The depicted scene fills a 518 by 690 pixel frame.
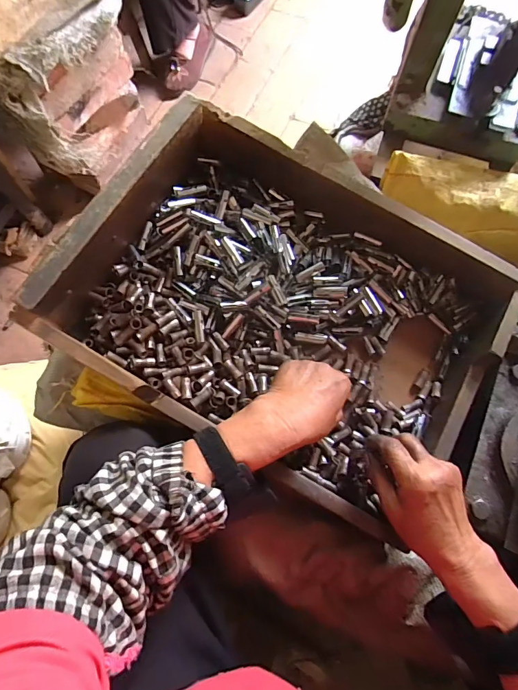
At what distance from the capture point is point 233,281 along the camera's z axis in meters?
0.47

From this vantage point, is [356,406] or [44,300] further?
[356,406]

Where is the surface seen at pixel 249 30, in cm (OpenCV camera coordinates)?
(-3.0, -93.9, 117.7)

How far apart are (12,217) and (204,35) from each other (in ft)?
2.35

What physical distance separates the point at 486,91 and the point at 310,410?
54.1 centimetres

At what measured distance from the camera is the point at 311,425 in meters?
0.38

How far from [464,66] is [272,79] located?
0.72 metres

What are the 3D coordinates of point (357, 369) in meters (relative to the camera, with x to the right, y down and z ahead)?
(0.120, 0.030, 0.492)

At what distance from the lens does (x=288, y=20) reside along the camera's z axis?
47.33 inches

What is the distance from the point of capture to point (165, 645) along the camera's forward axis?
395 mm

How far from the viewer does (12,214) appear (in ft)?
2.89

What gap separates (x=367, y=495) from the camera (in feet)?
1.48

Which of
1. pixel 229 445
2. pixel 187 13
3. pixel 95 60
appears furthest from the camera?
pixel 187 13

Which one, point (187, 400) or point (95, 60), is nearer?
point (187, 400)

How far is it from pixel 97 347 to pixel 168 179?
220mm

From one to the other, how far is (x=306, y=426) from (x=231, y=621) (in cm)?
54.9

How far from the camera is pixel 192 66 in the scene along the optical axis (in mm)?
1105

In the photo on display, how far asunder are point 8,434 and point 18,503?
111 millimetres

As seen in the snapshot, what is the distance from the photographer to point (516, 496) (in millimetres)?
424

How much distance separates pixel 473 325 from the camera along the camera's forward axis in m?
0.49

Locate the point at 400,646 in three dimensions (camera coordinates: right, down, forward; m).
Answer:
(0.153, 0.325, 0.446)

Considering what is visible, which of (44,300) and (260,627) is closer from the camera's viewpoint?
(44,300)

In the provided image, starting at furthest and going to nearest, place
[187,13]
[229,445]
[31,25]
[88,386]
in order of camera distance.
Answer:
[187,13] > [31,25] > [88,386] > [229,445]
